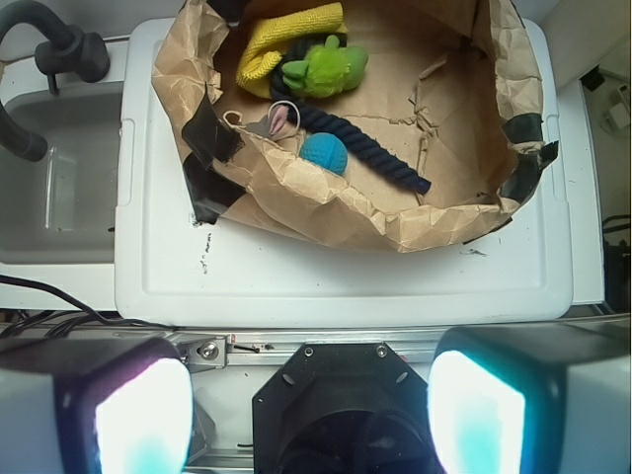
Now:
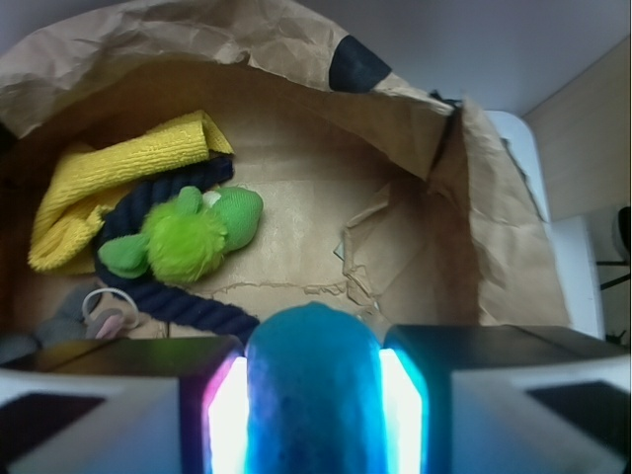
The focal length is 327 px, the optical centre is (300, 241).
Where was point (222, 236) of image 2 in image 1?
[348, 66]
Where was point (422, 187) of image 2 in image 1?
[467, 58]
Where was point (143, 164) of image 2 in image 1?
[308, 24]
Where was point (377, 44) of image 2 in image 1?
out of view
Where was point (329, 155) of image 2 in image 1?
[407, 39]
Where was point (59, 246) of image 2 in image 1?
[259, 67]
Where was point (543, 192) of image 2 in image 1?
[552, 72]
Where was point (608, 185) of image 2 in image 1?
[587, 54]
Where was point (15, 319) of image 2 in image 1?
hidden
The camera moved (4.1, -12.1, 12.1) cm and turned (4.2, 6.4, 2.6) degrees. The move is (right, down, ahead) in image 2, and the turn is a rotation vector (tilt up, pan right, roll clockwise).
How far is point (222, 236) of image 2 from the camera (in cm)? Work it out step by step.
In image 1: (348, 66)
Lens distortion: small
Corrected for the turn = (348, 66) rotated by (-4.2, -6.4, -2.6) degrees = (303, 96)
Disparity in y = 96 - 236 = -140 px
Pixels from centre = 96 - 241 = -145 px
Depth = (focal length · move down - pixels from centre · move ahead) / disparity = (327 · (-12.1) - (-145) · 12.1) / (-140) = (-3956.7 - (-1754.5)) / (-140) = -2202.2 / (-140) = 15.7 cm
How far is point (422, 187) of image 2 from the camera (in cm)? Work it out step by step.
In image 1: (467, 58)
Lens distortion: too large to triangulate
Depth ≈ 20.4 cm
